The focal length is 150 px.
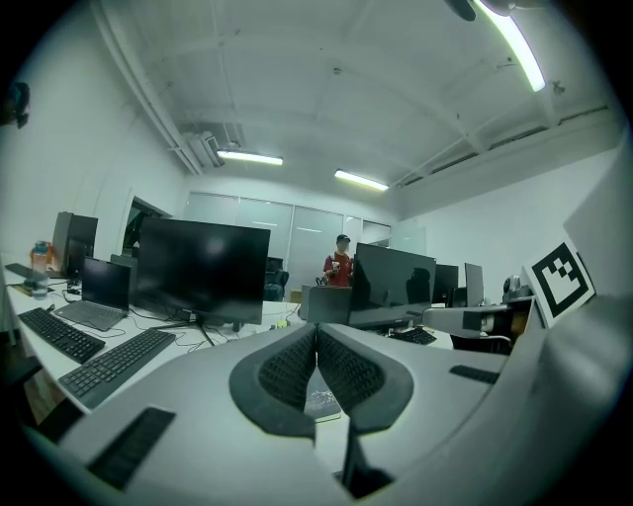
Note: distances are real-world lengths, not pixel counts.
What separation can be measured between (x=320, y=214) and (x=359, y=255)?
3129mm

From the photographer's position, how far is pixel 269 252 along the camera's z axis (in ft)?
10.501

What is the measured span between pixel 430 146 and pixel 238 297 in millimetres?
4208

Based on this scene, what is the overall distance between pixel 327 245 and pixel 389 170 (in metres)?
2.739

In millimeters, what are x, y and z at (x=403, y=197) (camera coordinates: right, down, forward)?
(2820, -1718, 4354)

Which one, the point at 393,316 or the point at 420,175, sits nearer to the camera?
the point at 393,316

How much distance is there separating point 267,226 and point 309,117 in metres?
2.400

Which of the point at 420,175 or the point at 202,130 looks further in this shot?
the point at 420,175

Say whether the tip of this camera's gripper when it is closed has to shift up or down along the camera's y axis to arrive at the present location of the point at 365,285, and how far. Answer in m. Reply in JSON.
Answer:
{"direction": "down", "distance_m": 0.105}

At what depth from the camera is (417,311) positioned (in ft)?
2.522

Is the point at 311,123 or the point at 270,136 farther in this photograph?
the point at 270,136

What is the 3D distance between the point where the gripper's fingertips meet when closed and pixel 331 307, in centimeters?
67.1

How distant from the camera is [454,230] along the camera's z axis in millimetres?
2661

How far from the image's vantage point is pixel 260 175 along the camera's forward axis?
3332mm

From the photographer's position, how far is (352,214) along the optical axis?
3.894m

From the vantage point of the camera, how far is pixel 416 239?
11.844ft

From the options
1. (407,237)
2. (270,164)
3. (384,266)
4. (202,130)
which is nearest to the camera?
(384,266)

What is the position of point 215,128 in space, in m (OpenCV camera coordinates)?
(-2.131, -2.554, 2.289)

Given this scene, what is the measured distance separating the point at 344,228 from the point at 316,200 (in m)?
1.010

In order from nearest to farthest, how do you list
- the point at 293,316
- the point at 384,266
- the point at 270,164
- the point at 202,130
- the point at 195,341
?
the point at 195,341, the point at 384,266, the point at 293,316, the point at 202,130, the point at 270,164

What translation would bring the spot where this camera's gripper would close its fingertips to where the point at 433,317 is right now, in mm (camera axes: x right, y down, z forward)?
(133, 29, 35)

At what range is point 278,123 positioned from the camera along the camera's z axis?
2.372 meters

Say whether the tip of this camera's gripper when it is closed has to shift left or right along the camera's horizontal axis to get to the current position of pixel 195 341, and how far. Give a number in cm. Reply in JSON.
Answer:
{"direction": "left", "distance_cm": 47.6}

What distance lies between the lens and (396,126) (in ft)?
7.194

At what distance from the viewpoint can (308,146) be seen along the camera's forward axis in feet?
10.169

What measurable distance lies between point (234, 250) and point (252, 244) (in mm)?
73

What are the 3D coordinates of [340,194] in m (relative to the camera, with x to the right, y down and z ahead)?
(0.654, -1.497, 3.867)
